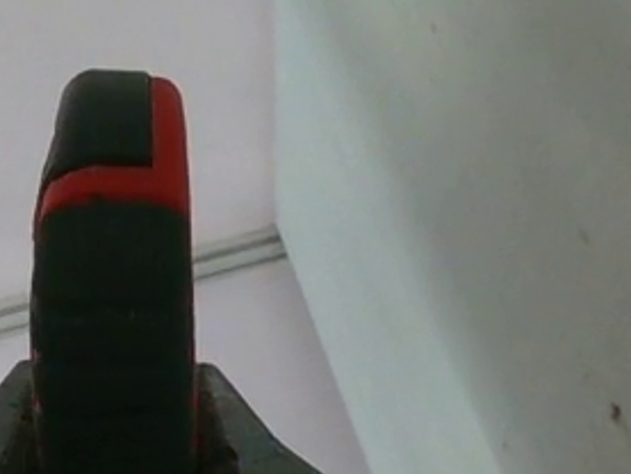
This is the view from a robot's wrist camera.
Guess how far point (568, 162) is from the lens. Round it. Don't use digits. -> fifteen inches
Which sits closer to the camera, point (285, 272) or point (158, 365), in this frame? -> point (158, 365)
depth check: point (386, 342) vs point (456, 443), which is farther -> point (386, 342)
